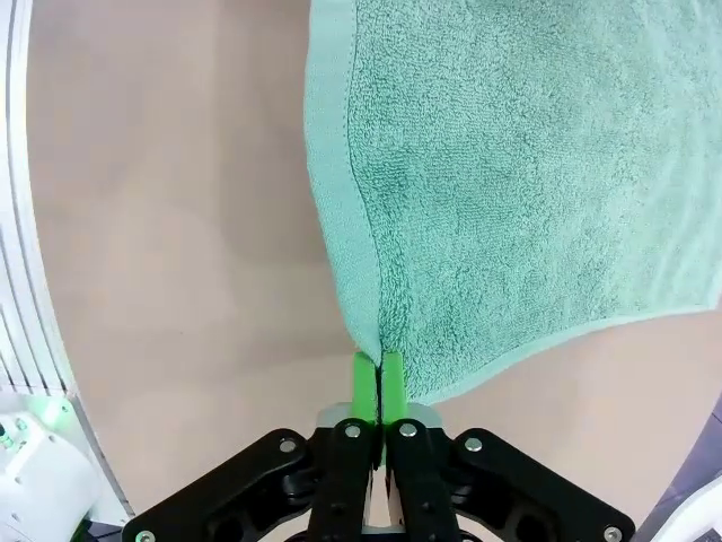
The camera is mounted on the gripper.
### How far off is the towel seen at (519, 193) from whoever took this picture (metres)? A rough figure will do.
0.18

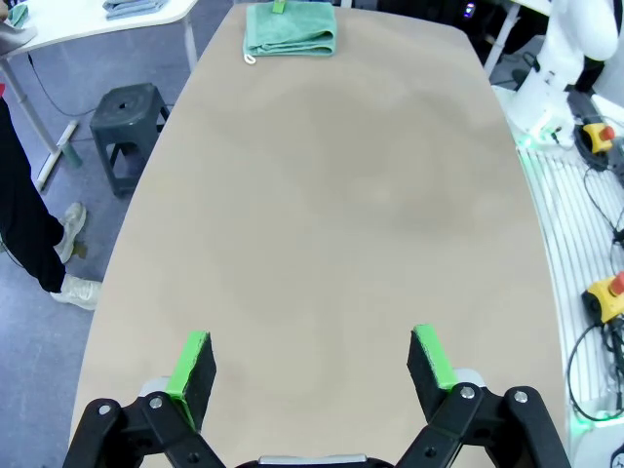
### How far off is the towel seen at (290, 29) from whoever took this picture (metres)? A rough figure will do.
0.64

